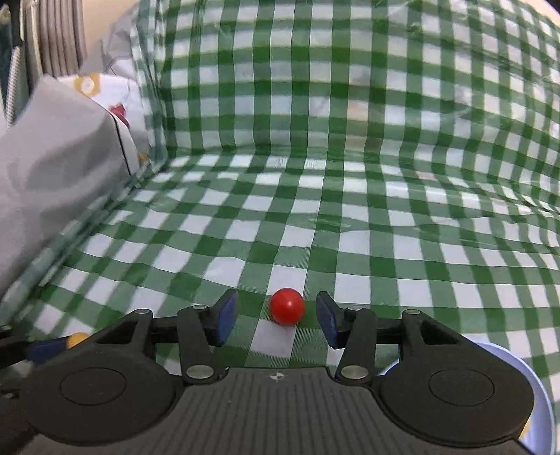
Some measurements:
checked cloth pixel: (350, 105)
point (449, 111) ↔ the red fruit at (286, 306) distance: 15.7 inches
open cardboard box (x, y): not in the image
